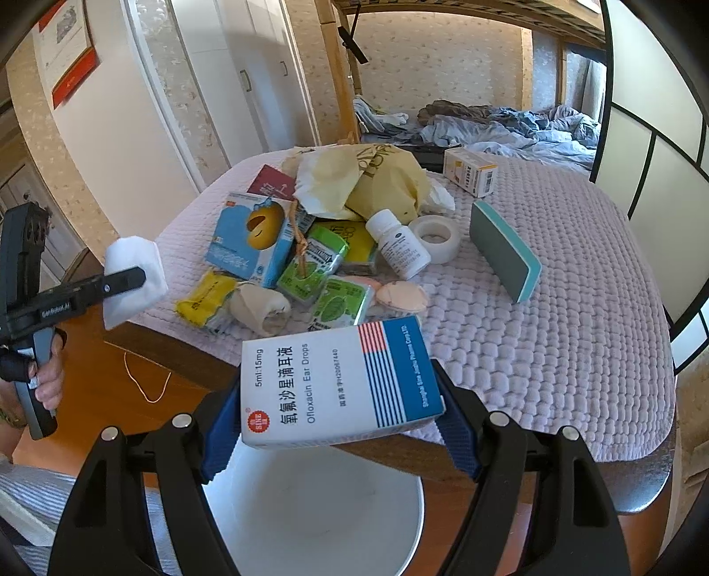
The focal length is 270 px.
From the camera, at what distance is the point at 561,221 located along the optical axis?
0.808 feet

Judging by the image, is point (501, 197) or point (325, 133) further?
point (325, 133)

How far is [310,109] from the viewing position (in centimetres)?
206.4

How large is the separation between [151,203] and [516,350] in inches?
42.96

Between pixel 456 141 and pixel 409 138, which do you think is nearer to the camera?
pixel 456 141

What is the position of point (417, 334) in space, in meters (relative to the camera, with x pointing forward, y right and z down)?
(0.098, 0.027, 0.013)

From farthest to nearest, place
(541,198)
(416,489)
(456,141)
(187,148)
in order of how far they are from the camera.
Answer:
(456,141), (187,148), (541,198), (416,489)

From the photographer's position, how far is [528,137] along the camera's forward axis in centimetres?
116.8

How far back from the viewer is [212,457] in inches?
2.47

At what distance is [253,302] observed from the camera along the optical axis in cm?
20.7

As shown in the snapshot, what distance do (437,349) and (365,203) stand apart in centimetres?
13.9

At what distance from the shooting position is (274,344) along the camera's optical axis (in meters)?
0.099

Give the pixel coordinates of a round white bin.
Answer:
[310,510]

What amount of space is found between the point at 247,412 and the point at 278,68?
2096mm

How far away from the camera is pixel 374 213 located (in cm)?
23.8

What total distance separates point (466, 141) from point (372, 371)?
1521 mm

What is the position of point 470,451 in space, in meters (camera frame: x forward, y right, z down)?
(0.063, 0.037, 0.044)

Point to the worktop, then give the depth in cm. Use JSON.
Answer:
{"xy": [553, 332], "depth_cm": 17.4}

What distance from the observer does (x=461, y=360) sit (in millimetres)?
181
